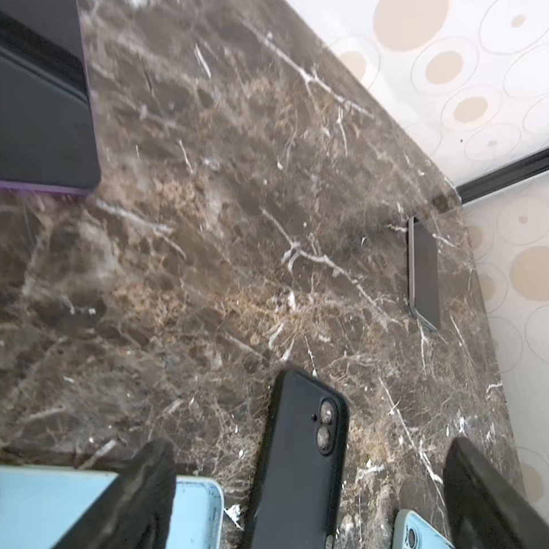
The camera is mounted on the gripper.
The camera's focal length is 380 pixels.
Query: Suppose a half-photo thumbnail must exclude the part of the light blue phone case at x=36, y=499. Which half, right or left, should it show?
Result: Right.
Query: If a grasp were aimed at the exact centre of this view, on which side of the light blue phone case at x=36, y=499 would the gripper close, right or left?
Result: Right.
